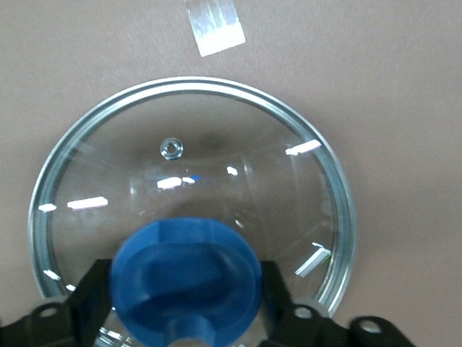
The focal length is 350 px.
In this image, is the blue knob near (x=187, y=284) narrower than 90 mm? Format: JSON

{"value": true}

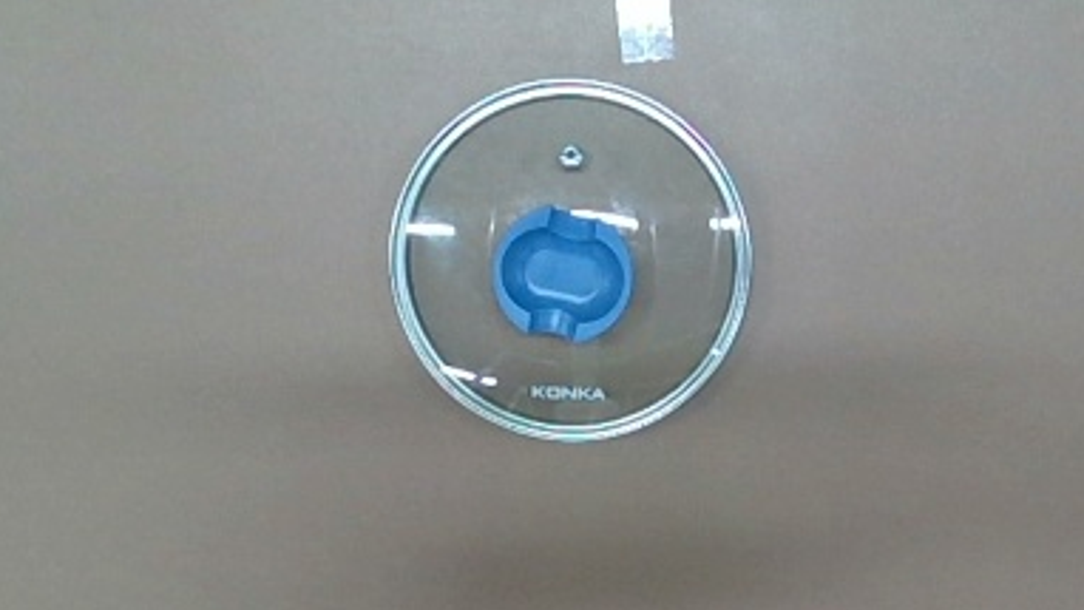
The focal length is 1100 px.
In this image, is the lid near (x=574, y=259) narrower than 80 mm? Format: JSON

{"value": false}

